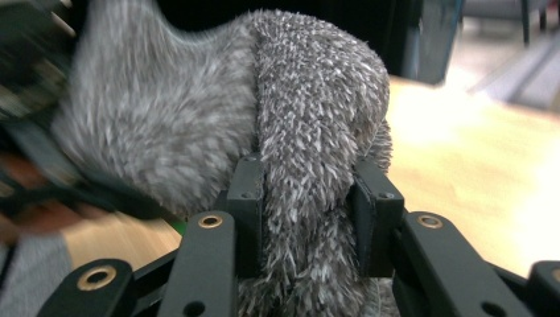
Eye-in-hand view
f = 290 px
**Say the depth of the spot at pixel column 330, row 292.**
Close to 2.9 inches.

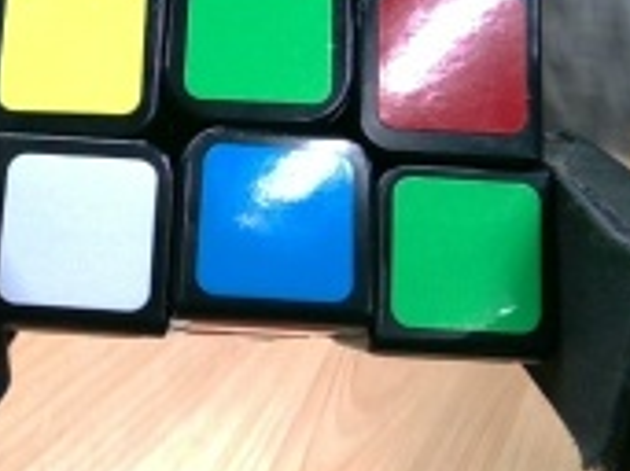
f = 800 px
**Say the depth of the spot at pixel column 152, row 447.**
Close to 10.3 inches.

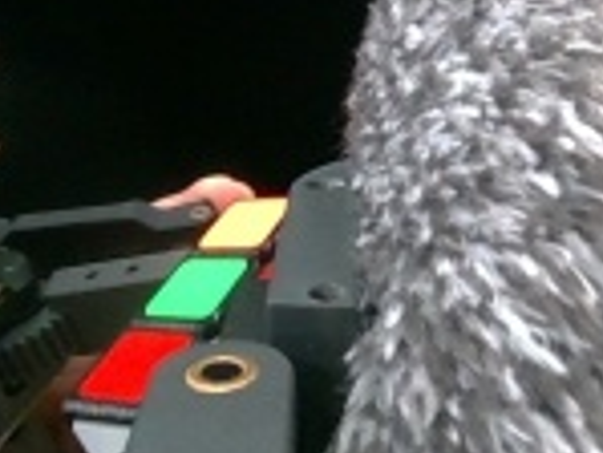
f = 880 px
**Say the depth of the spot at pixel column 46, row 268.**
Close to 8.9 inches.

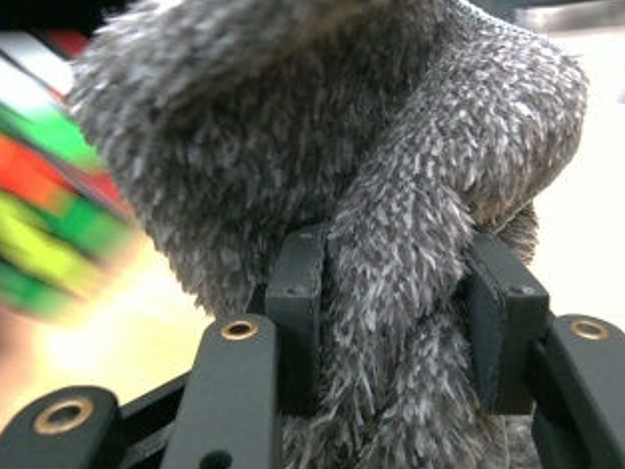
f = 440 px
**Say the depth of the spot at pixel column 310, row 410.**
Close to 2.9 inches.

